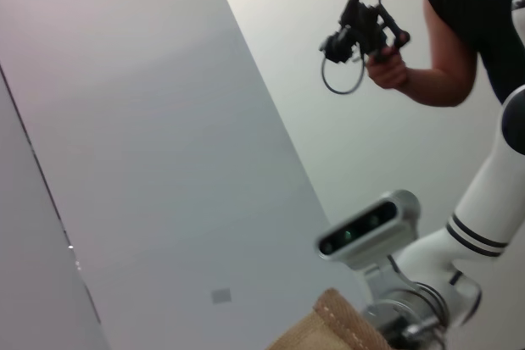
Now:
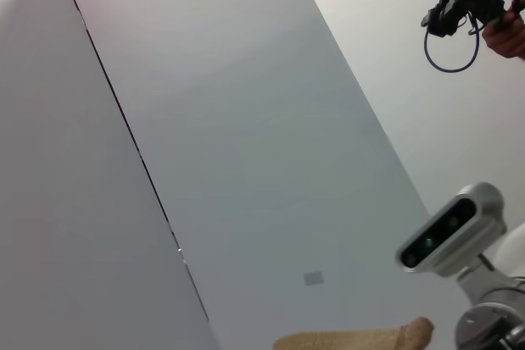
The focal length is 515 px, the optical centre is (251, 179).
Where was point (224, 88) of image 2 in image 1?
[135, 94]
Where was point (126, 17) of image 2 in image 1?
[27, 6]
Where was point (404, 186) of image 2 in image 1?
[314, 206]
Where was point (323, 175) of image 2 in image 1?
[235, 191]
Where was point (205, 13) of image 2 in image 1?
[118, 12]
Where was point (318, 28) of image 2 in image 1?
[237, 42]
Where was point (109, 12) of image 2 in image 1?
out of view
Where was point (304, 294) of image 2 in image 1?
[210, 312]
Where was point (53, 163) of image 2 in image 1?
out of view
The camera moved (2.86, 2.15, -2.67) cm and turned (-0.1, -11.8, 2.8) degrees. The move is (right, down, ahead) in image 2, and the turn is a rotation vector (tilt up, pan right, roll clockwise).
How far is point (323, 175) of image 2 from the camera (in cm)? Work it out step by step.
In image 1: (235, 191)
Lens distortion: small
Corrected for the turn = (235, 191) rotated by (0.1, 11.8, -2.8) degrees = (343, 188)
Parallax in x = 343 − 323 = 20 px
Pixels from centre = 343 − 251 = 92 px
Depth = (focal length × move right − pixels from centre × move ahead) / parallax = (515 × 2.86 − 92 × (-2.67)) / 20 = (1472.9 − (-245.64)) / 20 = 1718.54 / 20 = 85.9 cm
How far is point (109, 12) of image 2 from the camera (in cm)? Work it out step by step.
In image 1: out of view, so can't triangulate
Depth ≈ 97.0 cm
